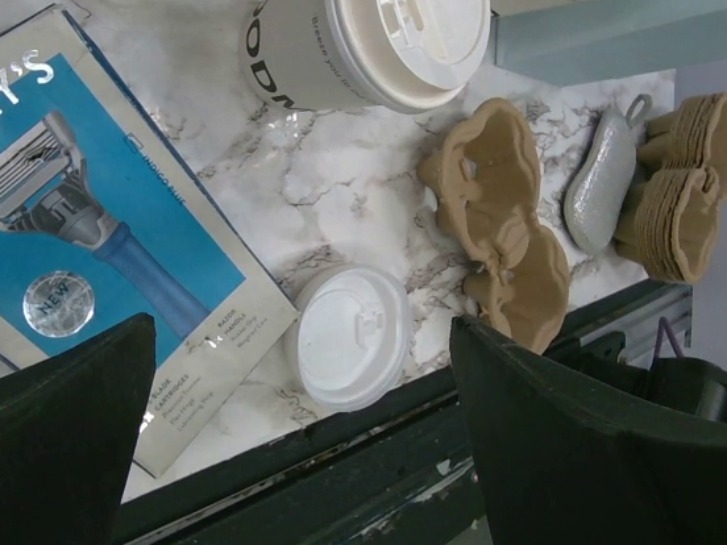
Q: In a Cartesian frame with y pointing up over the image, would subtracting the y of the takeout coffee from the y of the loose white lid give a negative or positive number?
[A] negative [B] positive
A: [A] negative
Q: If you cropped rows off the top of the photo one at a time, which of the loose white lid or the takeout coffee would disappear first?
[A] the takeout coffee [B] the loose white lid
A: [A] the takeout coffee
